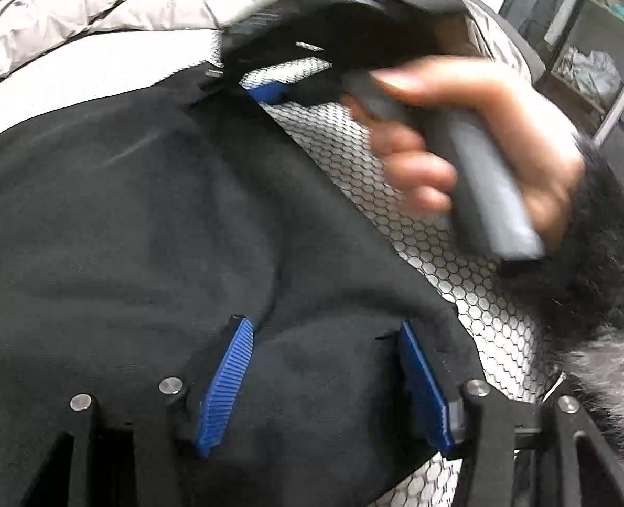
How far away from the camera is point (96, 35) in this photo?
37.7 cm

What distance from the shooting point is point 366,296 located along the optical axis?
0.13 m

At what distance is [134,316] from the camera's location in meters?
0.12

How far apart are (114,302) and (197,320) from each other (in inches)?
1.55

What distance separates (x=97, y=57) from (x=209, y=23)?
217 millimetres

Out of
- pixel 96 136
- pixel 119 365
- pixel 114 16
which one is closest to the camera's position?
pixel 119 365

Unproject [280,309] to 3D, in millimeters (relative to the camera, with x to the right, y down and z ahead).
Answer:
(-13, 24, 137)

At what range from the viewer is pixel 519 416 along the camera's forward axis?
63 mm

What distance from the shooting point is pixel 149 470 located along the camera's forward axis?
47 millimetres

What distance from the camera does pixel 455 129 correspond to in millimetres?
141

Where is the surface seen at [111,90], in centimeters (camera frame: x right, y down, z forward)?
(-22.4, -17.7, 27.4)

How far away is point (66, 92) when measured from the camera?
0.861 feet

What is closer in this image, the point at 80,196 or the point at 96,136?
the point at 80,196

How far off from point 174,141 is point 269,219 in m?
0.09

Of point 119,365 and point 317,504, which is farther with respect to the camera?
point 119,365

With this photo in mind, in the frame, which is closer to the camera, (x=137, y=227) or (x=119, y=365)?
(x=119, y=365)

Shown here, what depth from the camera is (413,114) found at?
0.15 metres

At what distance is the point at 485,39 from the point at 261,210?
0.76 metres

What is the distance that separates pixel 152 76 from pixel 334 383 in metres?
0.38

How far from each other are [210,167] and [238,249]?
0.199 feet

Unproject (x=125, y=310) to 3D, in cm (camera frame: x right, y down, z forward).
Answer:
(-8.0, 2.5, 12.1)

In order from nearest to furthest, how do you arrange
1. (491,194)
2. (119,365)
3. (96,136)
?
(119,365) < (491,194) < (96,136)

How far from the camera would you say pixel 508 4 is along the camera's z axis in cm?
147.7
